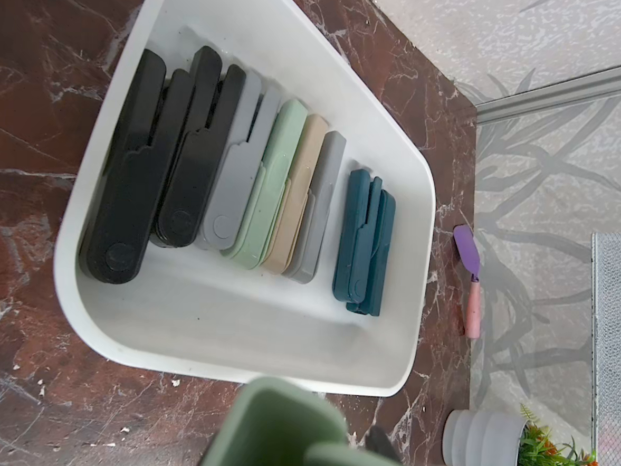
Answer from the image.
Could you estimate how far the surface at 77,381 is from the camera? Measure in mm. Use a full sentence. In this image, the depth of the surface at 77,381 is roughly 217 mm.
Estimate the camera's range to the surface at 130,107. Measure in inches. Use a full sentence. Relative to the camera, the surface at 130,107 sits at a depth of 9 in.
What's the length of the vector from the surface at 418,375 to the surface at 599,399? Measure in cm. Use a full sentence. The estimated distance from the surface at 599,399 to the surface at 418,375 is 28 cm.
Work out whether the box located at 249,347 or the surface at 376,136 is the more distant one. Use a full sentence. Seen from the camera, of the box located at 249,347 and the surface at 376,136 the further one is the surface at 376,136.
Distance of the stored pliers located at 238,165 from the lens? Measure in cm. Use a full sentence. From the viewpoint of this photo, the stored pliers located at 238,165 is 28 cm away.
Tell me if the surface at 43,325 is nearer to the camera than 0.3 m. Yes.
